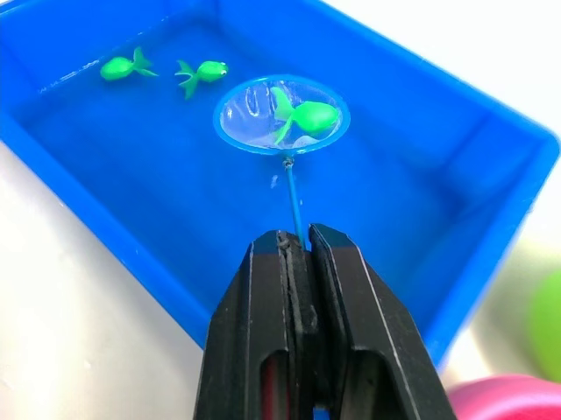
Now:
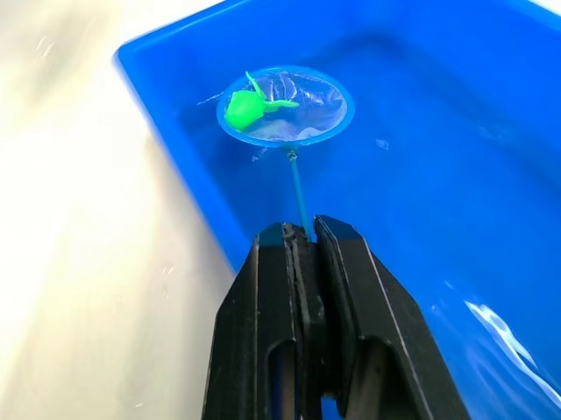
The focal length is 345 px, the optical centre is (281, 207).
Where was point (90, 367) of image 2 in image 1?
out of view
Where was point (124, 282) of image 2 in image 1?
out of view
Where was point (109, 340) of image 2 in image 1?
out of view
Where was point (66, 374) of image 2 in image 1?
out of view
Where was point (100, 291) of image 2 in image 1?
out of view
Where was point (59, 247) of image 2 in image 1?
out of view
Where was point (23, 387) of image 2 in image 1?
out of view
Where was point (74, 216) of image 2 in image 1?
out of view
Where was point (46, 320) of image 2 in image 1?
out of view
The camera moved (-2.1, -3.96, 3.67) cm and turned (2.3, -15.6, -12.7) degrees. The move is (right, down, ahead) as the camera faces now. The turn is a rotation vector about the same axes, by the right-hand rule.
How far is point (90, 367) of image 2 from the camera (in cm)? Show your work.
Same point in image 1: out of view, so can't triangulate
Depth by eye ≈ 17.0 cm
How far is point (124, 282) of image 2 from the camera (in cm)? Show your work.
Same point in image 1: out of view, so can't triangulate
Depth by eye ≈ 18.9 cm
